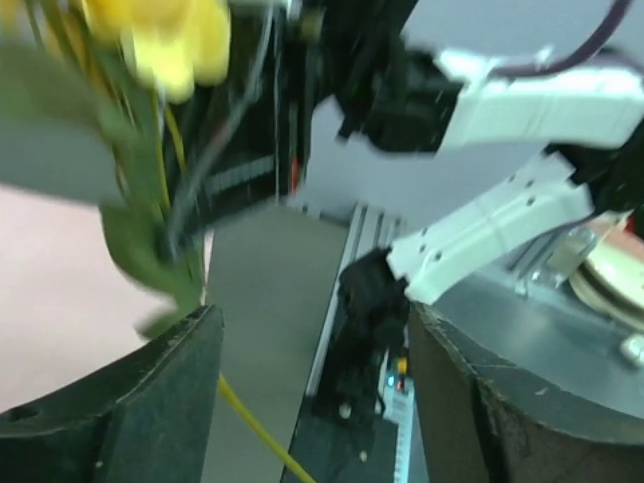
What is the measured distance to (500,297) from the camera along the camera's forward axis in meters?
0.833

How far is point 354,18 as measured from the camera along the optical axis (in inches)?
12.63

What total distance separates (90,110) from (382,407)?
0.502 m

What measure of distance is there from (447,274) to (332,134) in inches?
14.67

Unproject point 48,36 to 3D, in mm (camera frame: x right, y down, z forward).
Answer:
(-87, -65, 163)

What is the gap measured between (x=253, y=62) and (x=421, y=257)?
0.334 m

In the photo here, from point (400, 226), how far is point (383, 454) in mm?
418

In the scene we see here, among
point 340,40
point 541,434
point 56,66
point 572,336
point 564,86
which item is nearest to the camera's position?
point 541,434

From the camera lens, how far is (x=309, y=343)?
25.19 inches

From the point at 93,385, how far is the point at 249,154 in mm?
192

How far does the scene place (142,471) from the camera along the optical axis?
82mm

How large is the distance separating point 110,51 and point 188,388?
0.392ft

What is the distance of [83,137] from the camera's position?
77.7cm

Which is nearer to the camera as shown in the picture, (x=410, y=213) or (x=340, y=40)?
(x=340, y=40)

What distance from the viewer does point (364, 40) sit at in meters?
0.331

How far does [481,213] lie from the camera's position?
517 millimetres

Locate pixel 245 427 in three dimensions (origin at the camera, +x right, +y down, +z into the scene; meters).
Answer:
(-0.078, 0.191, 0.530)

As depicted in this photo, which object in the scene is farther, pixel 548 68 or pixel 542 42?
pixel 542 42

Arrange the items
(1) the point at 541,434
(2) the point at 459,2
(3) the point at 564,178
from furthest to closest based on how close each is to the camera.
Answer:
(2) the point at 459,2, (3) the point at 564,178, (1) the point at 541,434

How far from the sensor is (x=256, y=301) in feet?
2.165

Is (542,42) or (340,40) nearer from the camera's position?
(340,40)

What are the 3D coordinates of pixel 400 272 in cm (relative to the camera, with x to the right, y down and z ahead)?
(7.9, 3.1, 53.1)

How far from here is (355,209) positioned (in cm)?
87.9
